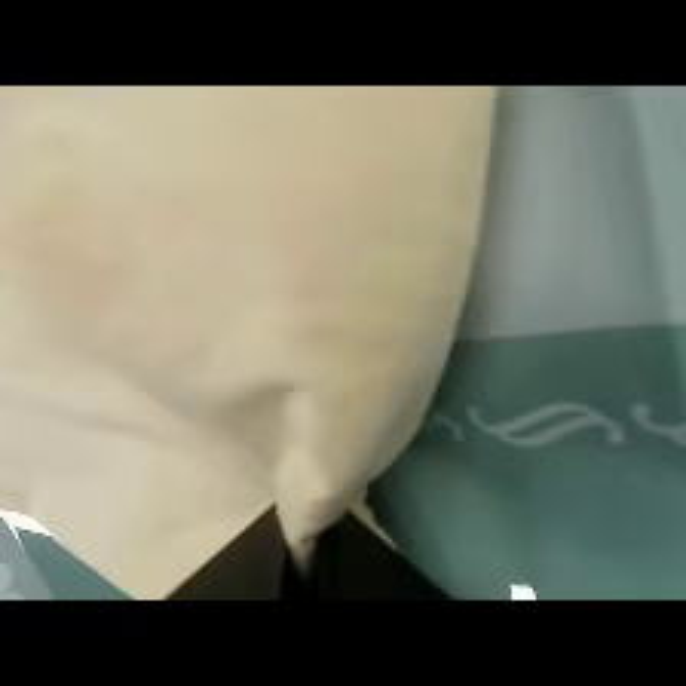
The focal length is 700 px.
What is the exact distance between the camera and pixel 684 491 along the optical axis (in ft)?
0.465

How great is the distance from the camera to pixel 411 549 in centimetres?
19.3
